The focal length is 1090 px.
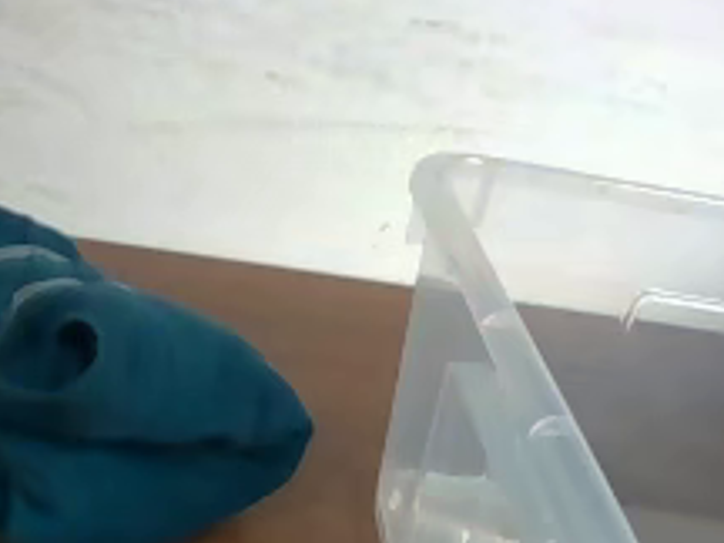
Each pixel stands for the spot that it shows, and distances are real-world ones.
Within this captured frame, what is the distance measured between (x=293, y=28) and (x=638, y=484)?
291 millimetres

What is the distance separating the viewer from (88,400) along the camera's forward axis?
0.34 meters

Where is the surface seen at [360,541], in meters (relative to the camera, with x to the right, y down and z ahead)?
(-0.001, 0.104, 0.415)

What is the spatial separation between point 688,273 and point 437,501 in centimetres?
13.3

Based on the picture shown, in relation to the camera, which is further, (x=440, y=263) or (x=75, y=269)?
(x=75, y=269)

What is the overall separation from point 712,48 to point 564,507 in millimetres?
460

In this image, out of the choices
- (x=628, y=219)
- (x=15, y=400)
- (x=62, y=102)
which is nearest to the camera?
(x=15, y=400)

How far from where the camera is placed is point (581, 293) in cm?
43.2

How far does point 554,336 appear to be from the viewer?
438mm

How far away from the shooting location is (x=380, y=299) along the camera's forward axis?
2.063ft

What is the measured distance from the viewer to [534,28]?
610mm

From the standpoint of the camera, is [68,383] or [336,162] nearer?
[68,383]

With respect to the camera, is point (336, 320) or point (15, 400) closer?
point (15, 400)

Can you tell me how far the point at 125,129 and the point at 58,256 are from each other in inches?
7.01

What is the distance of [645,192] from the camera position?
1.371 feet

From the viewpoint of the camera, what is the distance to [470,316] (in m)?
0.30

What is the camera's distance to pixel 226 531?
0.40 m

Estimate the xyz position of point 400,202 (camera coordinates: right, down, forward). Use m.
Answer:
(0.019, -0.037, 0.639)

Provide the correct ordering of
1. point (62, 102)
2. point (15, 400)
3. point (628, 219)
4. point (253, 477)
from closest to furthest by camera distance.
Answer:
1. point (15, 400)
2. point (253, 477)
3. point (628, 219)
4. point (62, 102)

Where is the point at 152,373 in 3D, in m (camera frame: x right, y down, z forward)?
(-0.070, 0.034, 0.355)

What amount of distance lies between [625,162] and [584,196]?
243 millimetres

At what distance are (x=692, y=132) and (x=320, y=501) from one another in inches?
13.06

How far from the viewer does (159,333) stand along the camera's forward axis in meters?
0.36
